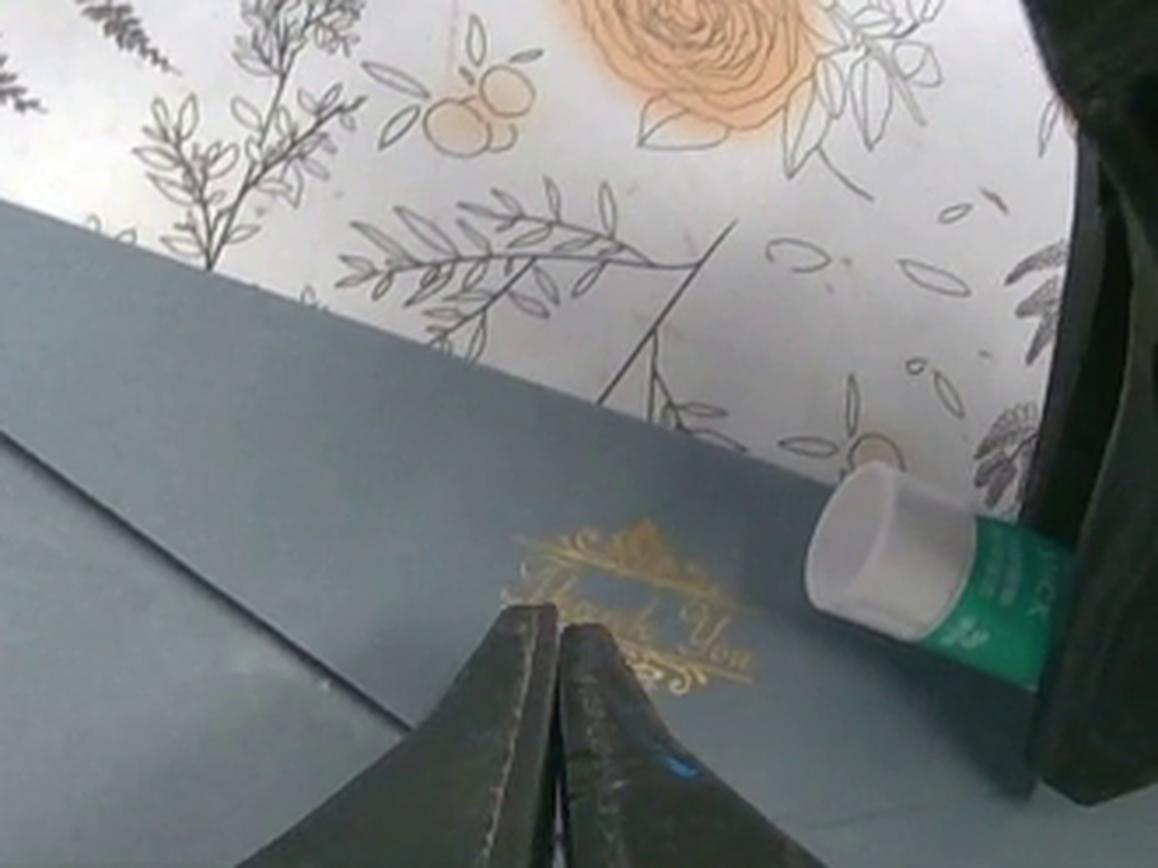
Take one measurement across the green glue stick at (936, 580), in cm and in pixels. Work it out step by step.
Physical span ≈ 1.9 cm
Edge pixels: (912, 642), (968, 502)
Span in pixels = sqrt((968 - 912)^2 + (642 - 502)^2) = 151 px
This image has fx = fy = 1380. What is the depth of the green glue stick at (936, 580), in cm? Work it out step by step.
Depth = focal length * physical span / span in pixels = 1380 * 1.9 / 151 = 17.4 cm
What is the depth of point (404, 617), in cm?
16.6
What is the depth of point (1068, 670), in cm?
16.3
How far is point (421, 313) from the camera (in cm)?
18.1
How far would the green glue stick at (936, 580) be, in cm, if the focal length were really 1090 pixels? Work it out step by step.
Depth = focal length * physical span / span in pixels = 1090 * 1.9 / 151 = 13.7 cm
